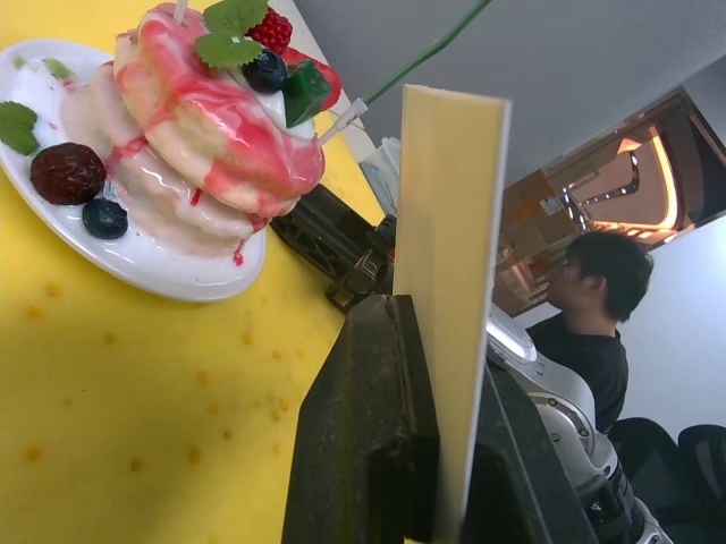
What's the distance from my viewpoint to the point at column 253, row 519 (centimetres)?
Roughly 14.8 cm.
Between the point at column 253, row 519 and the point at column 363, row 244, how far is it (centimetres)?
Roughly 16.6 cm.
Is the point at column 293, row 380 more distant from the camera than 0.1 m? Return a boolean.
True
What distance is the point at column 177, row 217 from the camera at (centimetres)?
Roughly 15.6 cm.
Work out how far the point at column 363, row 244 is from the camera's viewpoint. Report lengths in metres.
Roughly 0.276 m.
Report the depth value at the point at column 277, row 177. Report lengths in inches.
Roughly 6.1 in.
